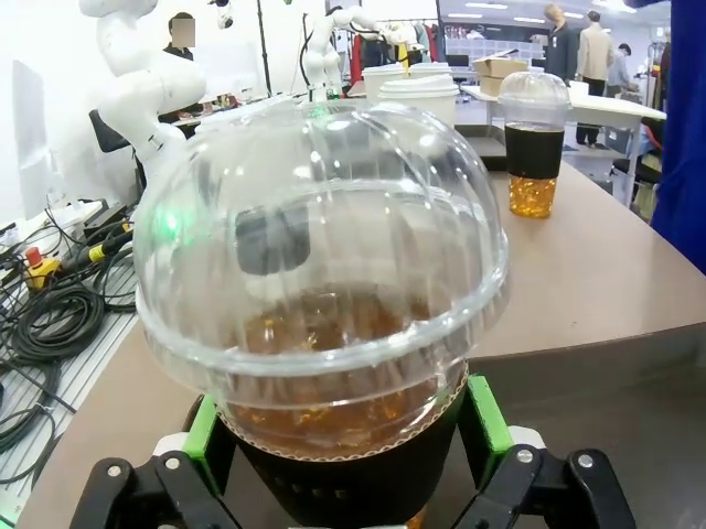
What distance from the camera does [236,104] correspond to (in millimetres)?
2276

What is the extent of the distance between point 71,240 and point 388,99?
2.926 feet

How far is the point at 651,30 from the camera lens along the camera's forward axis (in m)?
3.793

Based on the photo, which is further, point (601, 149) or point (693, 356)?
point (601, 149)

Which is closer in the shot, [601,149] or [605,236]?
[605,236]

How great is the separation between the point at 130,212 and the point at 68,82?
235.2 centimetres

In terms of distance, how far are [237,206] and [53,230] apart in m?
1.101

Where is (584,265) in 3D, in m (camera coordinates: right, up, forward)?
(0.233, 0.010, 0.359)

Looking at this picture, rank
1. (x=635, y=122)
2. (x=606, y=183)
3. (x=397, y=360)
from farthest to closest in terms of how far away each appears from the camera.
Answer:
(x=606, y=183) → (x=635, y=122) → (x=397, y=360)

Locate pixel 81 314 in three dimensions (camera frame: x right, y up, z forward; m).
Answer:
(-0.491, -0.071, 0.599)

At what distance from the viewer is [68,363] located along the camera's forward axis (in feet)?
1.665

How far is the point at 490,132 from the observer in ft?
2.726

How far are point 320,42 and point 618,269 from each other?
2323mm

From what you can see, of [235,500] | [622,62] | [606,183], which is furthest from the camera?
[622,62]

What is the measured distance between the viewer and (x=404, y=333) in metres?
0.074

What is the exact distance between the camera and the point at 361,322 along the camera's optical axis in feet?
0.243

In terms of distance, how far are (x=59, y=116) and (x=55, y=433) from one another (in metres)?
2.899

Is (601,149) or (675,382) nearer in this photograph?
(675,382)

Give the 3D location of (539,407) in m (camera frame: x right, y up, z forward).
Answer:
(0.114, -0.081, 0.218)

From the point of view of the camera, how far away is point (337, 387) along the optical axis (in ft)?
0.232

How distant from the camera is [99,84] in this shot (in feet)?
8.105

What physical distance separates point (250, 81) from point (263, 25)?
413mm

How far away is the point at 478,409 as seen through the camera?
0.110m
